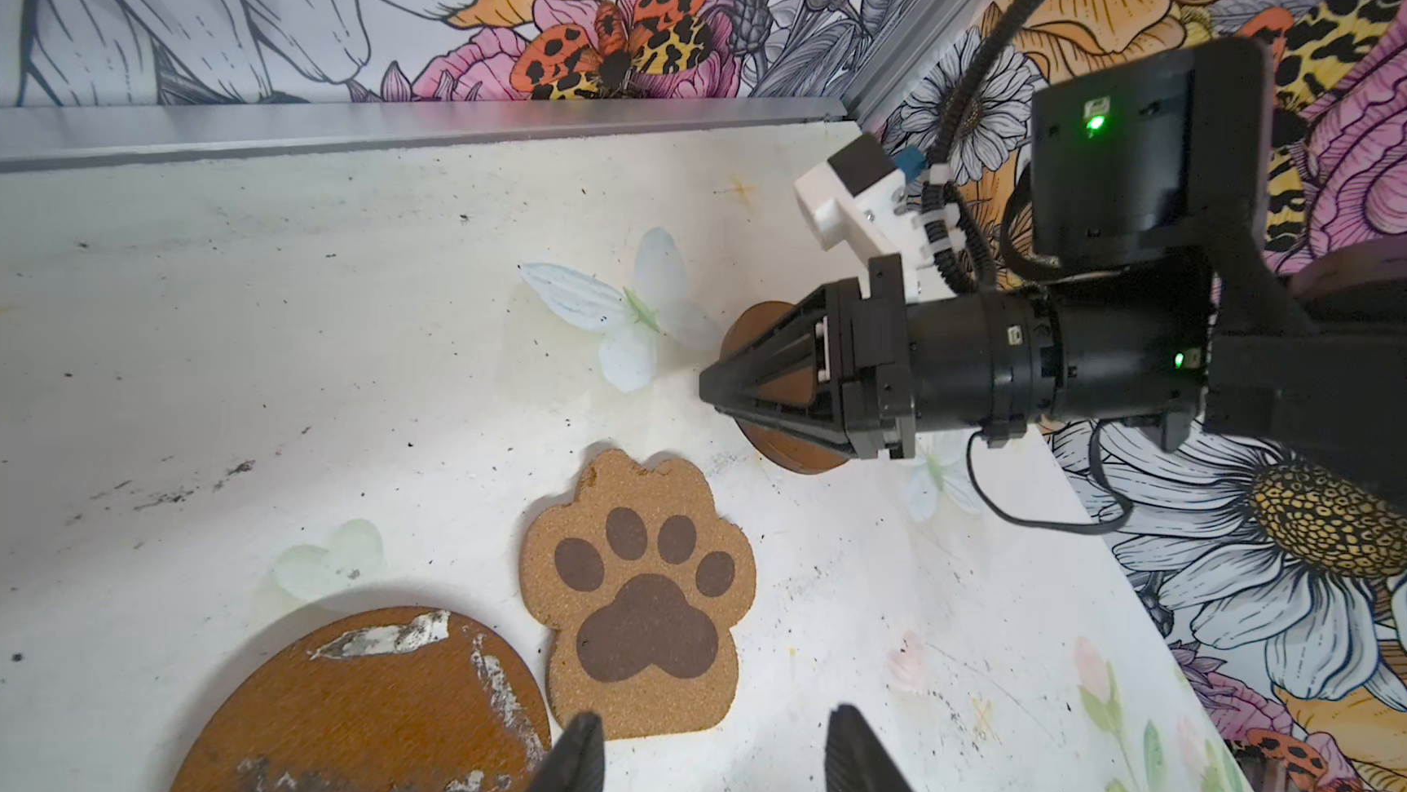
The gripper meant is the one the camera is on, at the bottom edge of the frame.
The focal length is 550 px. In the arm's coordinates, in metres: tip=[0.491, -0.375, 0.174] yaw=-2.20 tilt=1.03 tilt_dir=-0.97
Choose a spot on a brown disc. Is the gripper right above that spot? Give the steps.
Brown disc: pixel (355, 776)
Going straight down, the gripper lands at: (524, 742)
Offset right in the image ≈ -0.052 m
Offset up in the image ≈ -0.008 m
Image right, in the arm's axes = (cos(yaw), sin(yaw)) = (cos(-2.20), sin(-2.20)) = (-0.589, -0.808)
Image up, in the arm's axes = (-sin(yaw), cos(yaw)) = (0.808, -0.589)
Move = offset right · image right + offset up · image up = -0.052 · (-0.589, -0.808) + (-0.008) · (0.808, -0.589) = (0.024, 0.047) m
Goal = tip + move = (0.491, -0.375) + (0.024, 0.047) = (0.515, -0.328) m
Distance to move = √(0.024² + 0.047²) = 0.053 m
Lined up (within 0.02 m)? 0.053 ≥ 0.02, so no
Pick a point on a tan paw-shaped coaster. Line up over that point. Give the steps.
Tan paw-shaped coaster: pixel (637, 568)
Going straight down, the gripper lands at: (524, 742)
Offset right in the image ≈ 0.043 m
Offset up in the image ≈ 0.067 m
Image right, in the arm's axes = (cos(yaw), sin(yaw)) = (cos(-2.20), sin(-2.20)) = (-0.589, -0.808)
Image up, in the arm's axes = (-sin(yaw), cos(yaw)) = (0.808, -0.589)
Move = offset right · image right + offset up · image up = 0.043 · (-0.589, -0.808) + 0.067 · (0.808, -0.589) = (0.029, -0.074) m
Goal = tip + move = (0.491, -0.375) + (0.029, -0.074) = (0.520, -0.449) m
Distance to move = √(0.029² + (-0.074)²) = 0.079 m
Lined up already (within 0.02 m)? 0.079 ≥ 0.02, so no
